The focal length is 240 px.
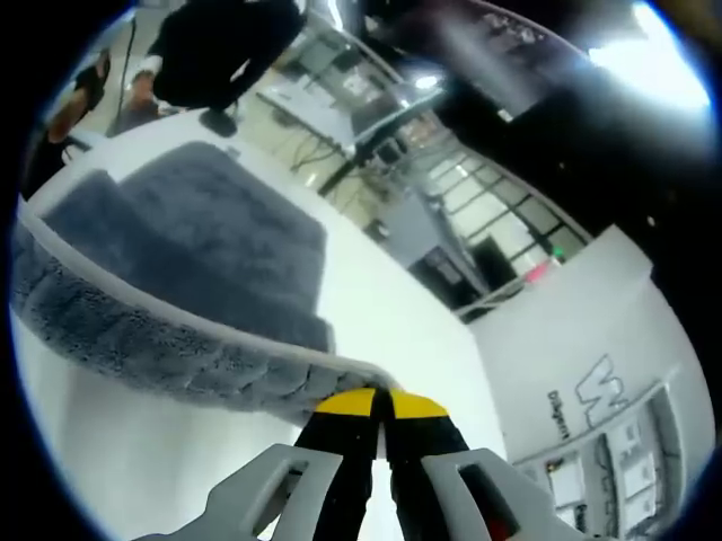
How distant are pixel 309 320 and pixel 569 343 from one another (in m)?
2.490

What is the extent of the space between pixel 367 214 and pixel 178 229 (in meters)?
2.739

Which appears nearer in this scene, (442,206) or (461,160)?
(442,206)

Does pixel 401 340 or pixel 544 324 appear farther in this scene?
pixel 544 324

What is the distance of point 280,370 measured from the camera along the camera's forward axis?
0.092 meters

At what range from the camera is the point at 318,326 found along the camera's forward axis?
0.312 meters

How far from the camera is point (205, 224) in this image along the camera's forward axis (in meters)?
0.240

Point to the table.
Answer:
(113,451)

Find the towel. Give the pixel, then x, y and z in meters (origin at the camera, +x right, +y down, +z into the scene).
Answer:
[192, 259], at (-0.201, -0.023, 0.204)

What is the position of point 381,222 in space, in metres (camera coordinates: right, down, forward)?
(0.053, -0.596, 2.391)

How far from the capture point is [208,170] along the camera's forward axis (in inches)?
10.86

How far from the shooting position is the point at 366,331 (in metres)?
0.390

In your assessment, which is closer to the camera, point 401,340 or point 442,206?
point 401,340

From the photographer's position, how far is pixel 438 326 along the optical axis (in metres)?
0.664

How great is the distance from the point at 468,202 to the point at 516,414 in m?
4.106

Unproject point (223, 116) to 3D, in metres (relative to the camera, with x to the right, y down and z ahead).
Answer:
(-0.346, -0.373, 0.361)

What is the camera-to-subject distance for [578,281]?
73.79 inches

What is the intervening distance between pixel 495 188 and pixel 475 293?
9.900 feet

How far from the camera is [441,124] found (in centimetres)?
469.1
